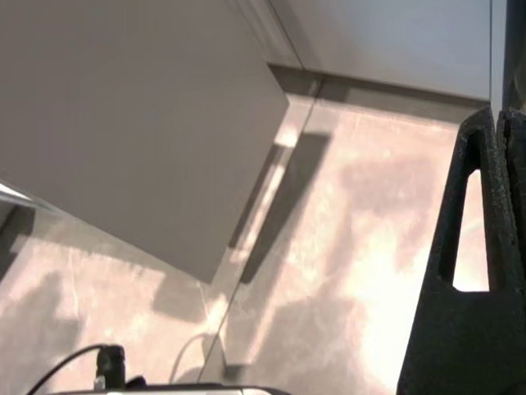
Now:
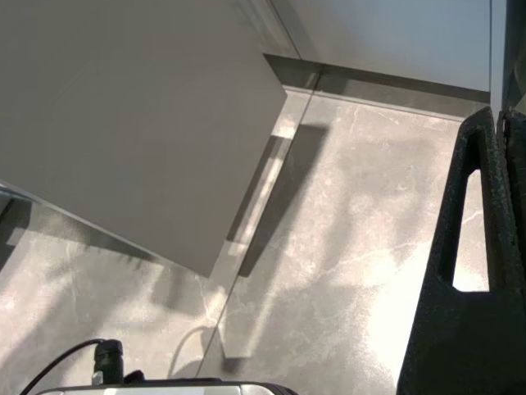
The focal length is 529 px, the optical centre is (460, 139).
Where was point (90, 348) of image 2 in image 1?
[92, 354]
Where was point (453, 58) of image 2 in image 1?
[454, 66]
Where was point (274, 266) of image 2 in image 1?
[276, 273]
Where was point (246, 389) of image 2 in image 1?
[247, 394]
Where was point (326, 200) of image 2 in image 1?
[327, 207]
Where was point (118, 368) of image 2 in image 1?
[120, 373]
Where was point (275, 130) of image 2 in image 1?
[277, 138]
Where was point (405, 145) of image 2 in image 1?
[407, 153]
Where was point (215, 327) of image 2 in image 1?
[216, 334]
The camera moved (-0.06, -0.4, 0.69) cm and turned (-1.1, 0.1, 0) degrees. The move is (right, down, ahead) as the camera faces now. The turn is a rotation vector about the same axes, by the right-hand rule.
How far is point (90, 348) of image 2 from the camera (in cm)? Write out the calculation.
Same point in image 1: (92, 354)
Lens distortion: too large to triangulate
Estimated depth ≈ 76.9 cm
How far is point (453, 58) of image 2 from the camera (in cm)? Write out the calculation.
Same point in image 1: (454, 66)
Lens distortion: small
Without the rotation = (454, 66) rotated by (1.1, -0.1, 0) degrees = (453, 56)
Parallax in y = 56 - 58 = -2 px, too small to triangulate
Estimated depth ≈ 76.7 cm
